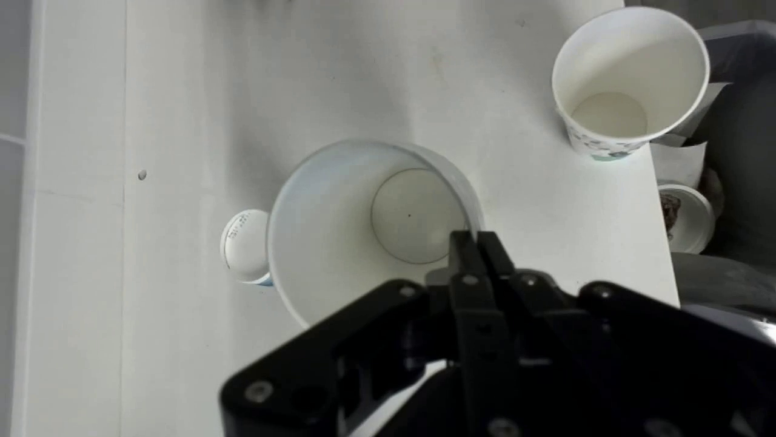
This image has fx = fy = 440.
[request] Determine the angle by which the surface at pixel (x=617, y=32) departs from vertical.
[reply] Around 6 deg.
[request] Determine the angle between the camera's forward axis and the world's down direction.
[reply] Around 21 deg.
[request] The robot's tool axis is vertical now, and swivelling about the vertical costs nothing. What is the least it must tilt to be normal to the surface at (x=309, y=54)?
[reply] Around 0 deg.
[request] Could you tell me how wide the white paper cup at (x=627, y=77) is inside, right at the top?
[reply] Around 80 mm.
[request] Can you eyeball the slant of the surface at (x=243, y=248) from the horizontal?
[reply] Around 4 deg.
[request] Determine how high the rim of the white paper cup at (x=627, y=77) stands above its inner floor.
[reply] Around 108 mm.
